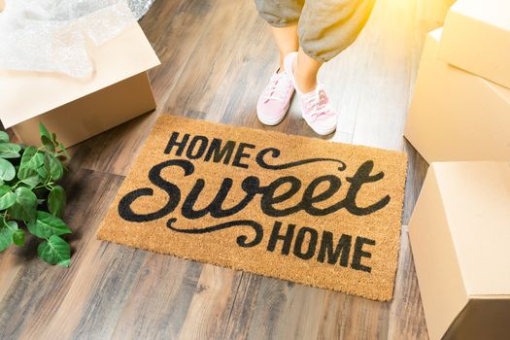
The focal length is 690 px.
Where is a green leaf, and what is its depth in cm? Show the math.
Pixel: (48, 225)
Edge pixels: (26, 223), (70, 229)
Apparent span = √((70 - 26)² + (229 - 223)²) = 44 px
Physical span ≈ 10.2 cm
Depth = focal length · physical span / apparent span = 690 · 10.2 / 44 = 160.0 cm
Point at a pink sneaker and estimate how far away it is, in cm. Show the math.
Pixel: (314, 104)
Edge pixels: (286, 56), (331, 132)
Apparent span = √((331 - 286)² + (132 - 56)²) = 88 px
Physical span ≈ 23.8 cm
Depth = focal length · physical span / apparent span = 690 · 23.8 / 88 = 186.6 cm
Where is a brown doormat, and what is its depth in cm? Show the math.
Pixel: (264, 206)
Edge pixels: (124, 183), (398, 226)
Apparent span = √((398 - 124)² + (226 - 183)²) = 277 px
Physical span ≈ 68.3 cm
Depth = focal length · physical span / apparent span = 690 · 68.3 / 277 = 170.1 cm
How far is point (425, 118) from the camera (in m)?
1.71
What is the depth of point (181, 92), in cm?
197.2
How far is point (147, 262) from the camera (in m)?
1.62
